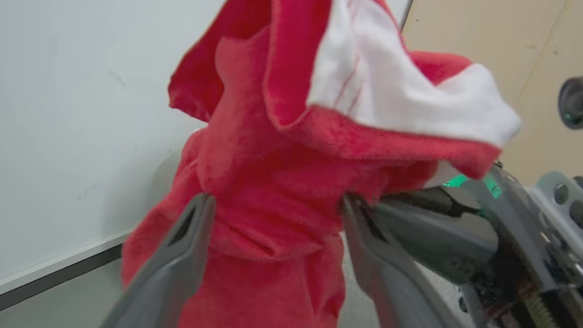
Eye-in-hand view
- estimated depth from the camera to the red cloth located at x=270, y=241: 11.2 centimetres.
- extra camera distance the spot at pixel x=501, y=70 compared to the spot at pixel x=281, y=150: 121.3 centimetres.
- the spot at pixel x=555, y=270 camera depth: 11.8 centimetres.
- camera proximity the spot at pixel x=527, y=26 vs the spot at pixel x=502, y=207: The spot at pixel x=502, y=207.
